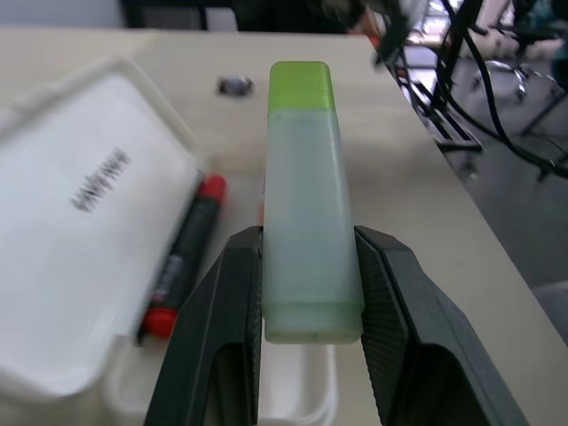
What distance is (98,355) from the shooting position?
0.148 meters

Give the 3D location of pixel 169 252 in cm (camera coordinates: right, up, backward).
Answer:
(-6.6, -2.2, -20.4)

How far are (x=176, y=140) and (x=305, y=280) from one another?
20.7 cm

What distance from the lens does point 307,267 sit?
0.083 meters

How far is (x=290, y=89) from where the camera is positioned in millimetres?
127

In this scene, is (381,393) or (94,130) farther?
(94,130)

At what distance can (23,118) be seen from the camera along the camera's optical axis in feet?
0.489

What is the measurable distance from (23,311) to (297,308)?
11.2cm

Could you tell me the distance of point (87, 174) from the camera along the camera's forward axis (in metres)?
0.175

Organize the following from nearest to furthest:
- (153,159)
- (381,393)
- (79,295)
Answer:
(381,393)
(79,295)
(153,159)

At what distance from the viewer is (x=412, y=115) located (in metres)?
0.393

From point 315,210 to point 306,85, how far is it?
0.190 feet

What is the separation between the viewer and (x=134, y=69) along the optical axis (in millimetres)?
231

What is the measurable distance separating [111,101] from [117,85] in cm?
1.6

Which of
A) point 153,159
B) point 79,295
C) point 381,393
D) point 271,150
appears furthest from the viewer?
point 153,159

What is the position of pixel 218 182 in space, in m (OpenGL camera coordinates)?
(-0.048, 0.024, -0.259)

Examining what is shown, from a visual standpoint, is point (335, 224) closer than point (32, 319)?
Yes

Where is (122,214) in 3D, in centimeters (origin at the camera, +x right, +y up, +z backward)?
(-8.6, 0.1, -18.7)

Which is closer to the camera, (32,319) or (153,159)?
(32,319)

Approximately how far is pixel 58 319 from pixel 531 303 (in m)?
0.238

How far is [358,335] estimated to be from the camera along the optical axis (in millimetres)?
77

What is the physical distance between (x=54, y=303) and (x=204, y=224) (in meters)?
0.097

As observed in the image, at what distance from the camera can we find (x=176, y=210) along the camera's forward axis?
9.09 inches
